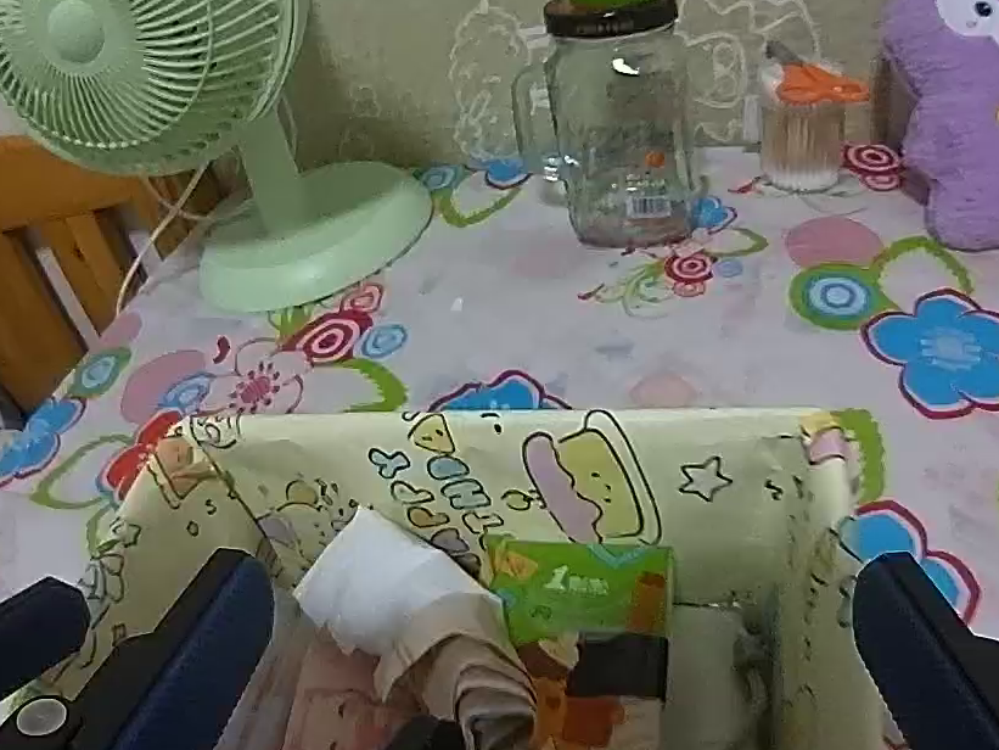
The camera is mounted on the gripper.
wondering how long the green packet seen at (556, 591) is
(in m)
0.045m

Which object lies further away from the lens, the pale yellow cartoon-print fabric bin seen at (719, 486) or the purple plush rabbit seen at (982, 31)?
The purple plush rabbit

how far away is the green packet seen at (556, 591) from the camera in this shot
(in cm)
18.2cm

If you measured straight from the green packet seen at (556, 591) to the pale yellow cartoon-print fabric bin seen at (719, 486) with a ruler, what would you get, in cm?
5.0cm

